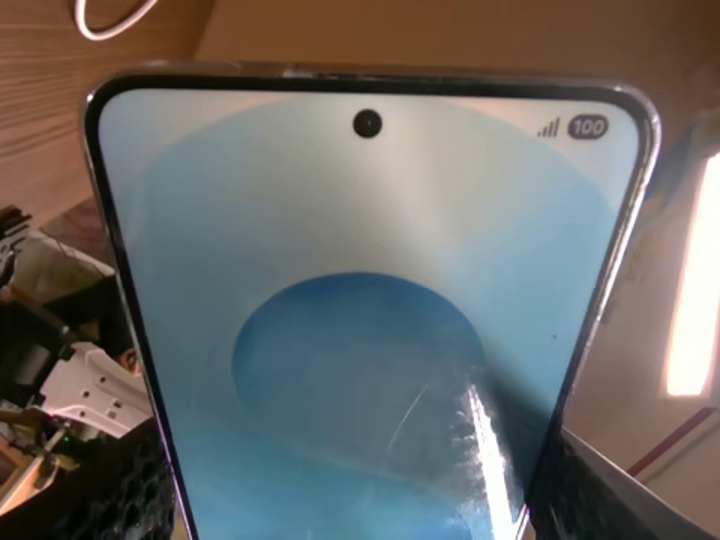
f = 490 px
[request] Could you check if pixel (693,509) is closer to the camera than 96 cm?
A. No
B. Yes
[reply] A
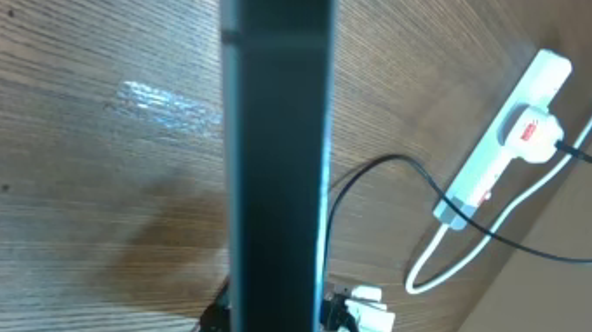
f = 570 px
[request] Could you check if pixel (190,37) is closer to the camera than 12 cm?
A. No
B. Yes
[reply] A
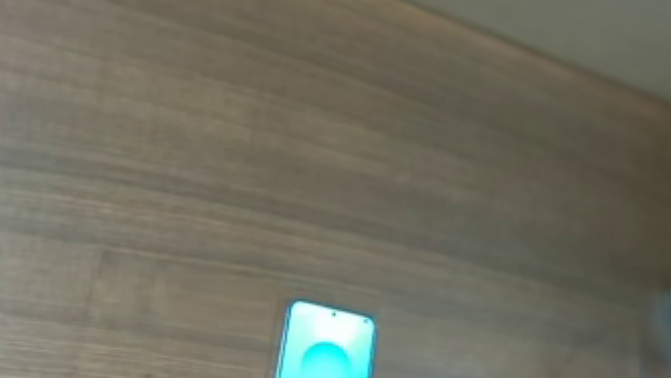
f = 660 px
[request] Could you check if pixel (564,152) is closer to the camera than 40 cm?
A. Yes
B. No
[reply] B
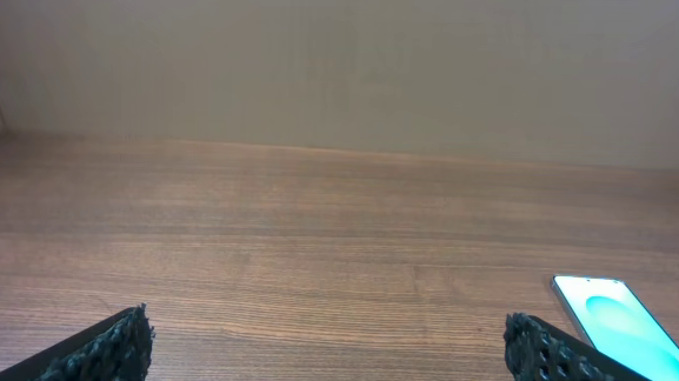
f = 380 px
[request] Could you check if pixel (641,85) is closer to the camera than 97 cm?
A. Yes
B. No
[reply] A
